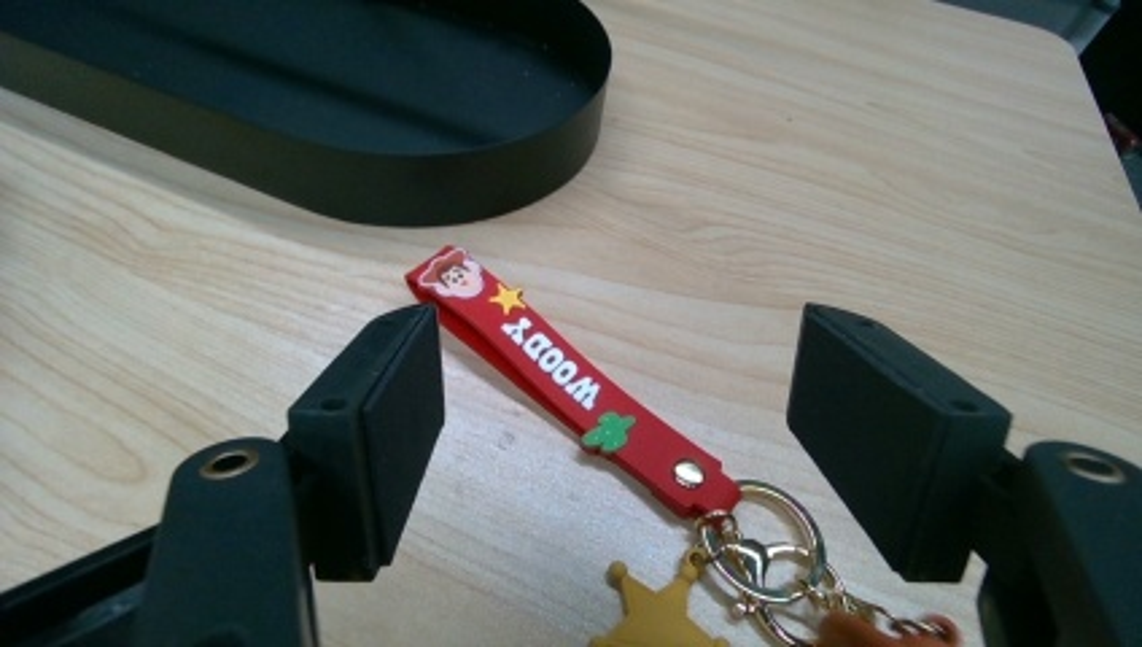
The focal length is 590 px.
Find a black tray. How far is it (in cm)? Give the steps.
Position in the image: (402, 114)
Edges: (74, 113), (599, 113)
Span in pixels = 599 - 74 = 525 px
True span ≈ 19.1 cm
Distance from the camera = focal length · true span / span in pixels = 590 · 19.1 / 525 = 21.5 cm
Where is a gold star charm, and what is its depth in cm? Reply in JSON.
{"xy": [645, 607], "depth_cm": 12.9}
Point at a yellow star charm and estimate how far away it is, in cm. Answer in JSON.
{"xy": [510, 297], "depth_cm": 16.5}
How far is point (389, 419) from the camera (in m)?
0.076
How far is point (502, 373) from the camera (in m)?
0.165
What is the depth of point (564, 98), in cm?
25.7
